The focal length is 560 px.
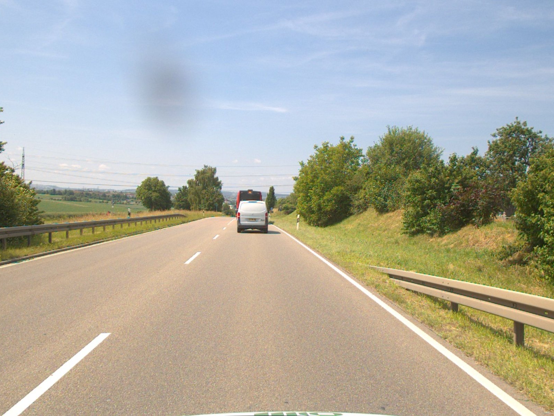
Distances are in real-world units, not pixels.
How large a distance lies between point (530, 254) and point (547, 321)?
31.4 ft

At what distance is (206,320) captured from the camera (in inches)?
298

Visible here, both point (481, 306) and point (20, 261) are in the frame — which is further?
point (20, 261)

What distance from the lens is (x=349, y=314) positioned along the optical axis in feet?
26.6

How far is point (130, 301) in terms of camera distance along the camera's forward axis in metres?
8.74

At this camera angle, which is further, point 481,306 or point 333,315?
point 333,315

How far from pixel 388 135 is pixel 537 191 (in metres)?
38.3

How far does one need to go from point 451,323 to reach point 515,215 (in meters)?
8.53

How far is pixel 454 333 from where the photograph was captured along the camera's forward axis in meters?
6.73

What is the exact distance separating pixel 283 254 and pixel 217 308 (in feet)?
31.7

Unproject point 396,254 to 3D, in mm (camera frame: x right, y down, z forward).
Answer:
(3870, 1435, 18181)

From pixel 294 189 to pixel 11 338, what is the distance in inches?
1818

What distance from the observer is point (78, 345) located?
6.09 meters

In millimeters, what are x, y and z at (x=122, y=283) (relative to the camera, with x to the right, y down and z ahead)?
(-2973, 1389, 10739)

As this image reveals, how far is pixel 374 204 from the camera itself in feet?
128

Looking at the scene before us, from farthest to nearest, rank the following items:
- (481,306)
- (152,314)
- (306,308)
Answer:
(306,308), (152,314), (481,306)

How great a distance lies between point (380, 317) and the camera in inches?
307

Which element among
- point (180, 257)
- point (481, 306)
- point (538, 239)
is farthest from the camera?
point (180, 257)

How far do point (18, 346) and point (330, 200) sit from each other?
145ft

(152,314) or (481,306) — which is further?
(152,314)

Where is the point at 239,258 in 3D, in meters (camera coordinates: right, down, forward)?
(-1.09, 1.41, 16.38)

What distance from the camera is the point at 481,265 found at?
584 inches

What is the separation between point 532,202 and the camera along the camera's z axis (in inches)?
546
